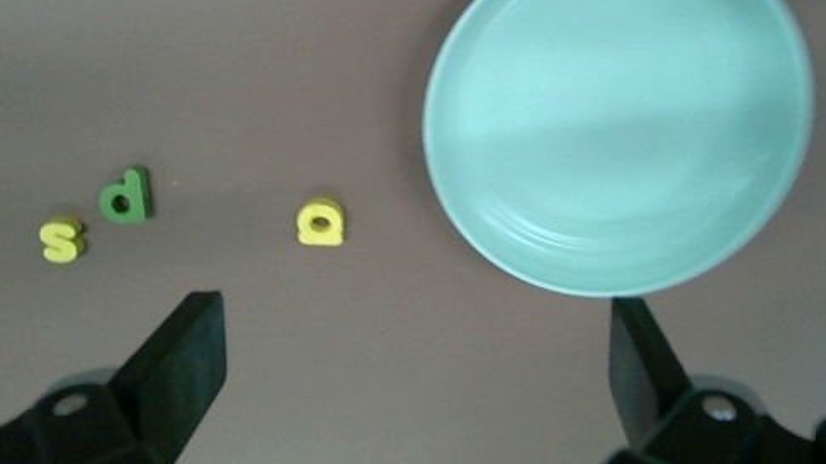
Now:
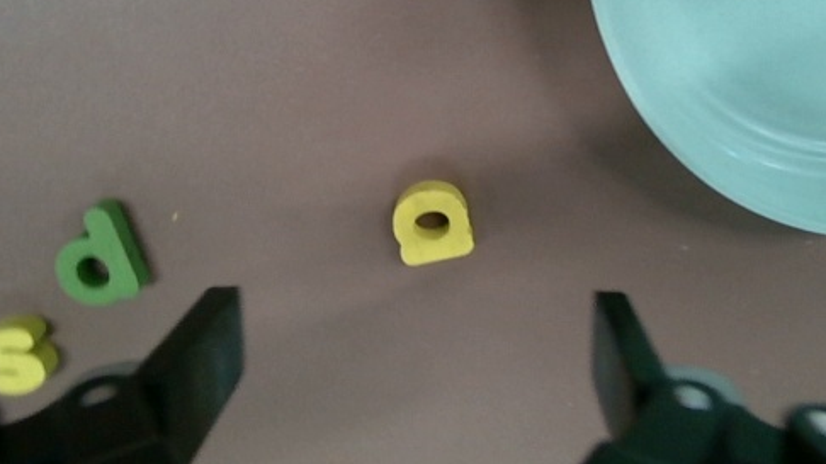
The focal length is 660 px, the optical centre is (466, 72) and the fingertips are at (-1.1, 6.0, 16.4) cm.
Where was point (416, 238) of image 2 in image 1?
[310, 229]
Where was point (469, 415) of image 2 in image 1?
[319, 341]
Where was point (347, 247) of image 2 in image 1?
[268, 224]
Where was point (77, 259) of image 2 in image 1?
[113, 195]
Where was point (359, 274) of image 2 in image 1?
[272, 242]
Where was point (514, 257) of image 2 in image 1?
[364, 253]
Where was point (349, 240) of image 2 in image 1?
[270, 220]
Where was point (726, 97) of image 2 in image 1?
[497, 192]
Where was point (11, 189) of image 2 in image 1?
[85, 146]
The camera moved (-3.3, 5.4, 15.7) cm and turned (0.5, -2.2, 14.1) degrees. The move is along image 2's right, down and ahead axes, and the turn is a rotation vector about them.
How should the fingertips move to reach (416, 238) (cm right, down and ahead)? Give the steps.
Match in image 1: (310, 229)
Lens distortion: small
With the camera's turn undone = (310, 229) rotated by (-0.5, 2.2, -14.1) degrees = (379, 264)
Parallax in x = 379 - 416 = -37 px
Pixels from centre = 379 - 466 = -87 px
Depth = (focal length · move right - pixels from centre · move ahead) / parallax = (660 · (-3.3) - (-87) · 15.7) / (-37) = (-2178 - (-1365.9)) / (-37) = -812.1 / (-37) = 21.9 cm
Right of the camera = (x - centre x) · depth / focal length = (416 - 466) · 21.9 / 660 = -1.7 cm
Down from the camera = (y - centre y) · depth / focal length = (238 - 72) · 21.9 / 660 = 5.5 cm
From the fingertips = (right, down, depth) - fingertips = (-1.7, 5.5, 21.9) - (-1.1, 6.0, 16.4) = (-0.6, -0.5, 5.5) cm
If I closed now, would that point be between the fingertips? no
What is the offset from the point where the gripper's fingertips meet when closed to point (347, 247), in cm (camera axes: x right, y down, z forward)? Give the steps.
Match in image 1: (268, 224)
Lens distortion: small
With the camera's turn undone = (268, 224) rotated by (-0.5, 2.2, -14.1) degrees = (338, 269)
Parallax in y = 269 - 247 = 22 px
Pixels from centre = 269 - 72 = 197 px
Depth = (focal length · move down - pixels from centre · move ahead) / parallax = (660 · 5.4 - 197 · 15.7) / 22 = (3564 - 3092.9) / 22 = 471.1 / 22 = 21.4 cm
Right of the camera = (x - centre x) · depth / focal length = (347 - 466) · 21.4 / 660 = -3.9 cm
Down from the camera = (y - centre y) · depth / focal length = (247 - 72) · 21.4 / 660 = 5.7 cm
From the fingertips = (right, down, depth) - fingertips = (-3.9, 5.7, 21.4) - (-1.1, 6.0, 16.4) = (-2.8, -0.3, 5.0) cm
If I closed now, would that point be between the fingertips? no
